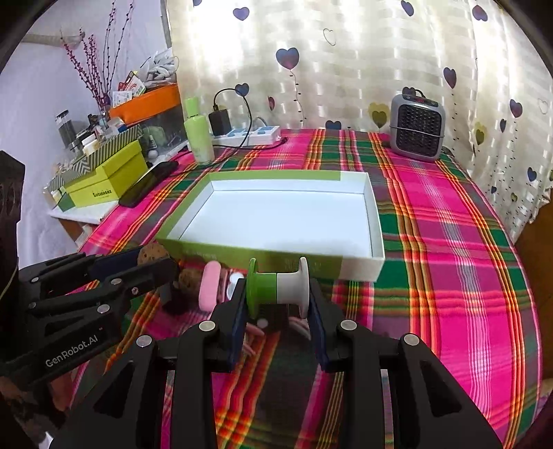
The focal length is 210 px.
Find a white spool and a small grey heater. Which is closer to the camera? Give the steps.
White spool: pixel (292, 286), depth ≈ 9.9 cm
Small grey heater: pixel (417, 125), depth ≈ 29.8 cm
Compare the depths: 9.9 < 29.8
Answer: white spool
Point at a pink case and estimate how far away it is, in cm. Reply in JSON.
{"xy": [212, 271], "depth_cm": 18.7}
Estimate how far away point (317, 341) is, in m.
0.079
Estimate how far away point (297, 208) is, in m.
0.271
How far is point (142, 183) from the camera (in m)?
0.395
